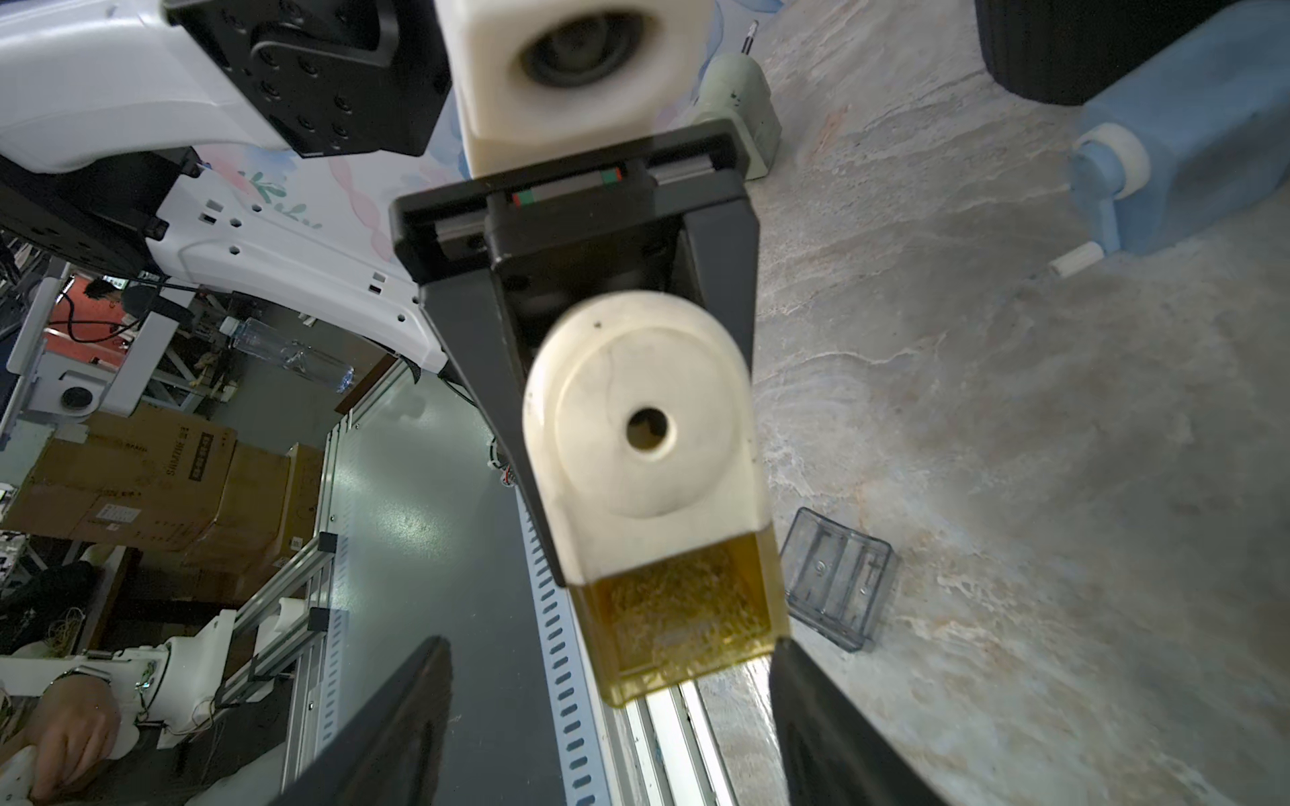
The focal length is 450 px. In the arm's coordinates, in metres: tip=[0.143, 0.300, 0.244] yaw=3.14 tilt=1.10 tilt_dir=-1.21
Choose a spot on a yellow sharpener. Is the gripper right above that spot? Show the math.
Yellow sharpener: at (638, 393)
Going straight down, the gripper lands at: (622, 660)
Error right in the picture ≈ 0.023 m
Error up in the picture ≈ 0.039 m
Picture right, in the arm's axes = (cos(yaw), sin(yaw)) = (cos(3.14), sin(3.14)) = (-1.000, 0.002)
Picture up, in the arm's axes = (-sin(yaw), cos(yaw)) = (-0.002, -1.000)
Move = error right × picture right + error up × picture up = 0.023 × (-1.000, 0.002) + 0.039 × (-0.002, -1.000) = (-0.023, -0.039) m
Goal = tip + move = (0.143, 0.300) + (-0.023, -0.039) = (0.120, 0.261) m
Length of the move = √((-0.023)² + (-0.039)²) = 0.045 m
Lined up (within 0.02 m)? 0.045 ≥ 0.02, so no
